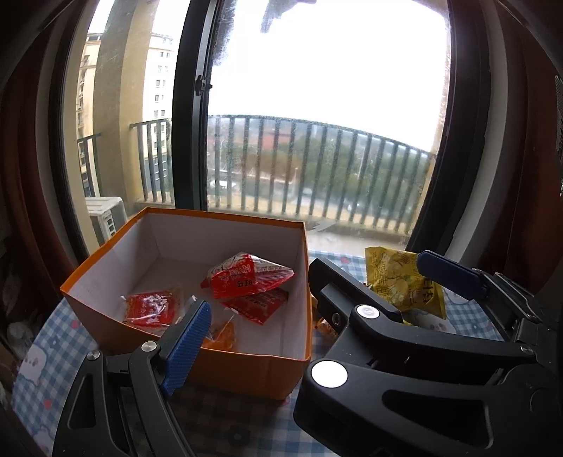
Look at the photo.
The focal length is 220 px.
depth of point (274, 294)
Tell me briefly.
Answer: Depth: 31.2 cm.
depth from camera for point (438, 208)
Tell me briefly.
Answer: Close to 55.5 cm.
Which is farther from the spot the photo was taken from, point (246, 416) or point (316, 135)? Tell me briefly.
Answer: Point (316, 135), I'd say.
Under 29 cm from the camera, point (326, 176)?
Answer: no
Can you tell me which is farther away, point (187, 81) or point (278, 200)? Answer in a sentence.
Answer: I think point (278, 200).
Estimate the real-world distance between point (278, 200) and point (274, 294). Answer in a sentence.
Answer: My estimate is 39.9 cm.
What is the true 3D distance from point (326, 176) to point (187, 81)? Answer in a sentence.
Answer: I get 47.7 cm.
